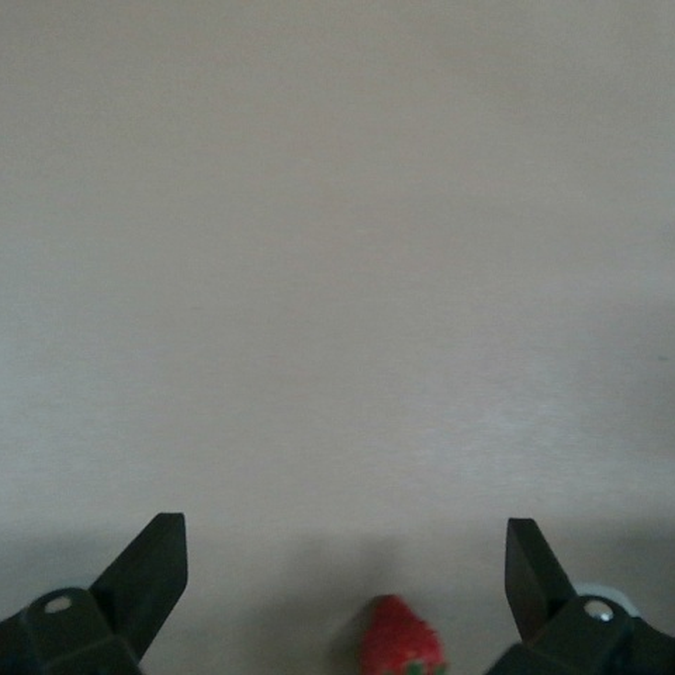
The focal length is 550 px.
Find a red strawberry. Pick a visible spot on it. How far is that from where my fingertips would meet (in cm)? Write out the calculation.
Where the fingertips would meet: pixel (347, 549), depth ≈ 16.4 cm
Red strawberry: pixel (400, 646), depth ≈ 18.4 cm
Ahead = object depth − fingertip depth = 18.4 − 16.4 = 2.0 cm
Right of the fingertips ≈ 1.7 cm
Down from the fingertips ≈ 4.1 cm
Total distance = √(ahead² + right² + down²) = √(2.0² + 1.7² + 4.1²) = 4.9 cm
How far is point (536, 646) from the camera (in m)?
0.089
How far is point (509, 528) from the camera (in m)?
0.144
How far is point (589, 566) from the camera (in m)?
0.225
